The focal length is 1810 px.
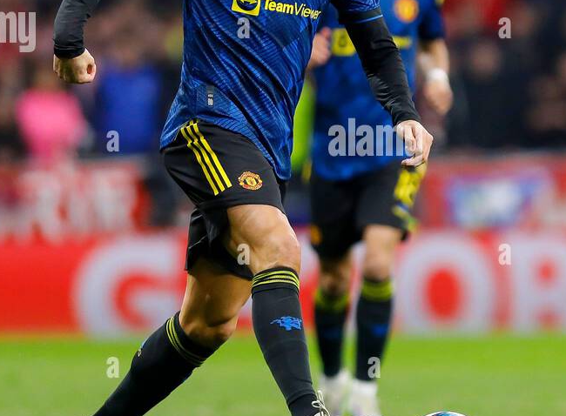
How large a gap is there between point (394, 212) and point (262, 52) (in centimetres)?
300

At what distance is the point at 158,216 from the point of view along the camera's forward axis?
51.2ft

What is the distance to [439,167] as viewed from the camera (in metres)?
15.4

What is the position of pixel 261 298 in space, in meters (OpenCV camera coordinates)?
(-0.07, 0.31, 6.25)

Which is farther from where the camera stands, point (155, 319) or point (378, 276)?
point (155, 319)

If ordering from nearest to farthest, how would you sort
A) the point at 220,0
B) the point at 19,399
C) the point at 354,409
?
the point at 220,0 < the point at 354,409 < the point at 19,399

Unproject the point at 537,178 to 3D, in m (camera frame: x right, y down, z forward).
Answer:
(2.22, -0.25, 15.66)

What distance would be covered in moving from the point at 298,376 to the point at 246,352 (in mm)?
8432

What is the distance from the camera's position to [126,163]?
15.7 m

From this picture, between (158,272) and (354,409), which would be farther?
(158,272)

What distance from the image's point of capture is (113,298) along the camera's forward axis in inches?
597

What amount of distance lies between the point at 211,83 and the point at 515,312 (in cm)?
917

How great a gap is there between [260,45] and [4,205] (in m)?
9.18

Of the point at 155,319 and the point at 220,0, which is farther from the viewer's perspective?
the point at 155,319

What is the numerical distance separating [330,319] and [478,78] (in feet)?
23.8

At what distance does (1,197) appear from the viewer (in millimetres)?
15439

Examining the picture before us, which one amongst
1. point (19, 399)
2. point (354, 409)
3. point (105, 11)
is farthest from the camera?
point (105, 11)

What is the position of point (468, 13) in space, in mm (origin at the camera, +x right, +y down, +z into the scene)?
(1840, -1928, 17826)

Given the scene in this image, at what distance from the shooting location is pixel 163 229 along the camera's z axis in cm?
1551

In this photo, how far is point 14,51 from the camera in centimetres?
1721

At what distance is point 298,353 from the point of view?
6161 millimetres

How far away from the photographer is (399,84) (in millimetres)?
6813

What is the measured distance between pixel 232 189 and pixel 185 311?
54 cm
